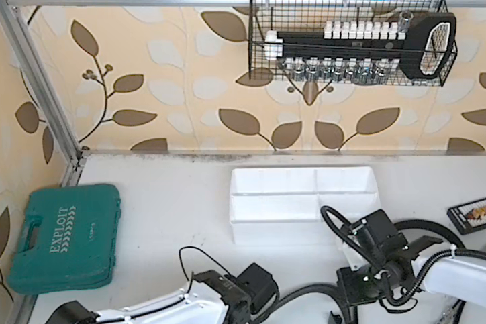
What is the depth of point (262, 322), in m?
0.916
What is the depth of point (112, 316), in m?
0.507
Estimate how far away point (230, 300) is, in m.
0.640
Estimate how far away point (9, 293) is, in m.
1.005
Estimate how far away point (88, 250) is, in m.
1.005
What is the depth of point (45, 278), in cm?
95.0
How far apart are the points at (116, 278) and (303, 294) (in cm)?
39.1
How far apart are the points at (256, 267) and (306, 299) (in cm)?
25.6
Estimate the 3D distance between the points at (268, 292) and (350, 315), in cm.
23.7
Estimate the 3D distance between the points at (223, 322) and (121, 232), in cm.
53.7
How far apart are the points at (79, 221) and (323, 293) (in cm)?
52.8
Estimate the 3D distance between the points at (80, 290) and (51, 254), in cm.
9.3
